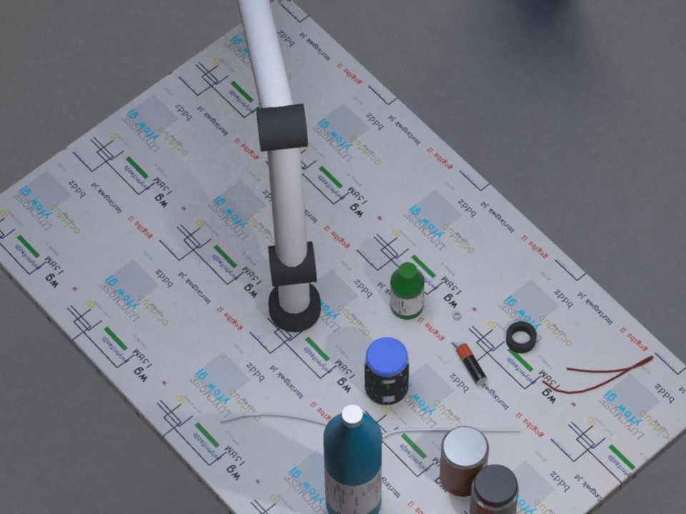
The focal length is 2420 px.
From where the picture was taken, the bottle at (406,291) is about 3.9 meters away.
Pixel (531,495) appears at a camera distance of 3.8 meters.
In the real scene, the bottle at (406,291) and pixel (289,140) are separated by 0.4 meters, point to point.
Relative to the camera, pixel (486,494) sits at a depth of 3.7 meters.
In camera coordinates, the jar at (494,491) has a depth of 3.7 meters.
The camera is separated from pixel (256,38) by 3.7 meters.
